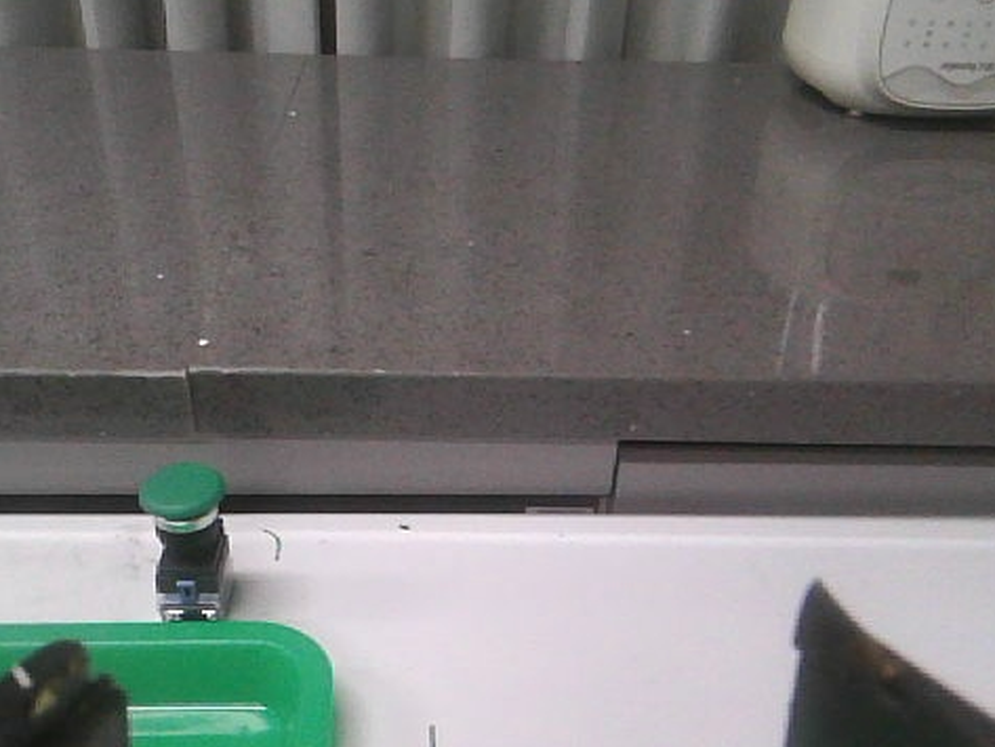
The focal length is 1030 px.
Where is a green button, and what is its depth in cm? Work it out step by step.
Position in the image: (186, 491)
Endpoints: (139, 491), (224, 491)
Apparent size = 224 − 139 = 85 px
True size ≈ 3.7 cm
Depth = focal length × true size ÷ apparent size = 1030 × 3.7 ÷ 85 = 44.8 cm
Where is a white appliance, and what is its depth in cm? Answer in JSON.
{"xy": [901, 28], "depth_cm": 82.5}
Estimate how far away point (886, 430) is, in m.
0.547
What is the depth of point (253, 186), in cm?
73.7
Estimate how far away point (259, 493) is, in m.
0.580
